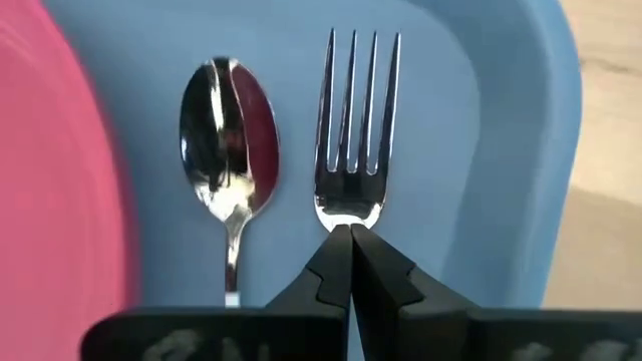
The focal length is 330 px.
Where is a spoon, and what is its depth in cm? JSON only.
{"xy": [228, 131], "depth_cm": 10.4}
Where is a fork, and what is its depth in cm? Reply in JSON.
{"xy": [351, 189], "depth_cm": 11.6}
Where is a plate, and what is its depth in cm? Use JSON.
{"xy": [50, 181], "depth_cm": 11.7}
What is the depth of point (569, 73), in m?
0.097
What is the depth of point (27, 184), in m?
0.118
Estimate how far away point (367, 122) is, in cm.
12.0
